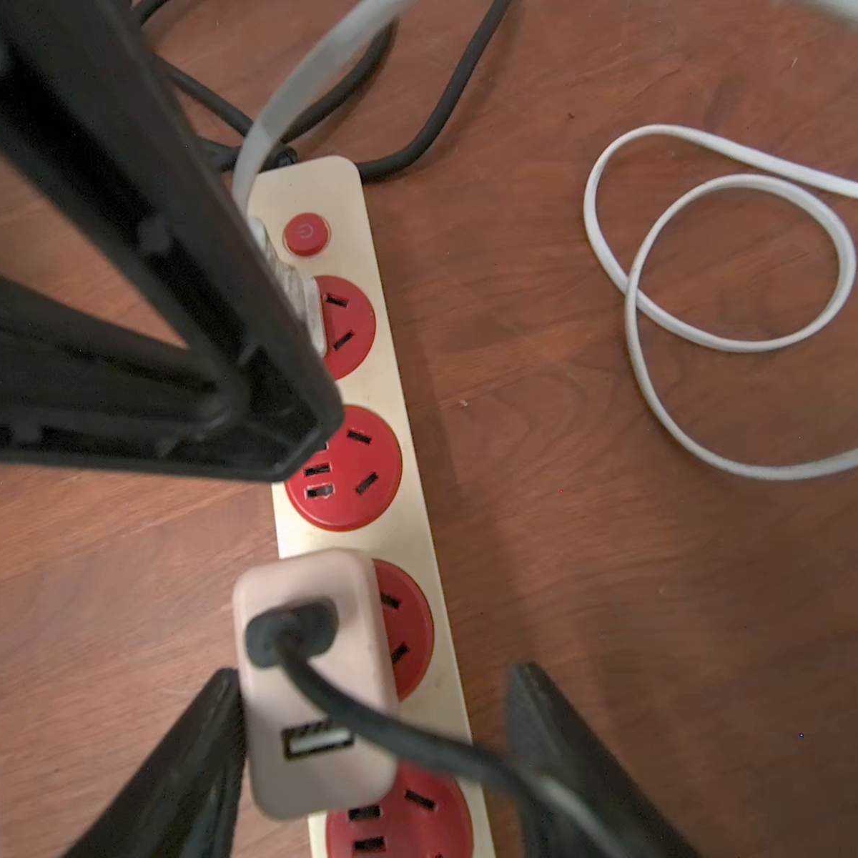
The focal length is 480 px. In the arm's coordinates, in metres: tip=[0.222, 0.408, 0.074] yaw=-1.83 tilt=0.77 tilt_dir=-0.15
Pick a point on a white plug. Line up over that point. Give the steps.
White plug: pixel (314, 770)
Where the gripper would land: (395, 669)
Error right in the image ~ -0.010 m
Error up in the image ~ -0.008 m
Image right, in the arm's axes = (cos(yaw), sin(yaw)) = (cos(-1.83), sin(-1.83)) = (-0.256, -0.967)
Image up, in the arm's axes = (-sin(yaw), cos(yaw)) = (0.967, -0.256)
Move = error right * image right + error up * image up = -0.010 * (-0.256, -0.967) + (-0.008) * (0.967, -0.256) = (-0.005, 0.012) m
Goal = tip + move = (0.222, 0.408) + (-0.005, 0.012) = (0.217, 0.420) m
Length of the move = sqrt((-0.005)**2 + 0.012**2) = 0.013 m
Lined up to begin with (within 0.02 m)? 0.013 < 0.02, so yes
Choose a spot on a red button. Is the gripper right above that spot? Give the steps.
Red button: pixel (305, 234)
Where the gripper would land: (395, 669)
Error right in the image ~ -0.031 m
Error up in the image ~ 0.124 m
Image right, in the arm's axes = (cos(yaw), sin(yaw)) = (cos(-1.83), sin(-1.83)) = (-0.256, -0.967)
Image up, in the arm's axes = (-sin(yaw), cos(yaw)) = (0.967, -0.256)
Move = error right * image right + error up * image up = -0.031 * (-0.256, -0.967) + 0.124 * (0.967, -0.256) = (0.128, -0.002) m
Goal = tip + move = (0.222, 0.408) + (0.128, -0.002) = (0.350, 0.406) m
Length of the move = sqrt(0.128**2 + (-0.002)**2) = 0.128 m
Lined up (within 0.02 m)? 0.128 >= 0.02, so no
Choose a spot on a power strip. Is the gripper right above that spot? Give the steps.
Power strip: pixel (319, 189)
Where the gripper would land: (395, 669)
Error right in the image ~ -0.026 m
Error up in the image ~ 0.142 m
Image right, in the arm's axes = (cos(yaw), sin(yaw)) = (cos(-1.83), sin(-1.83)) = (-0.256, -0.967)
Image up, in the arm's axes = (-sin(yaw), cos(yaw)) = (0.967, -0.256)
Move = error right * image right + error up * image up = -0.026 * (-0.256, -0.967) + 0.142 * (0.967, -0.256) = (0.144, -0.011) m
Goal = tip + move = (0.222, 0.408) + (0.144, -0.011) = (0.366, 0.397) m
Length of the move = sqrt(0.144**2 + (-0.011)**2) = 0.144 m
Lined up (within 0.02 m)? 0.144 >= 0.02, so no
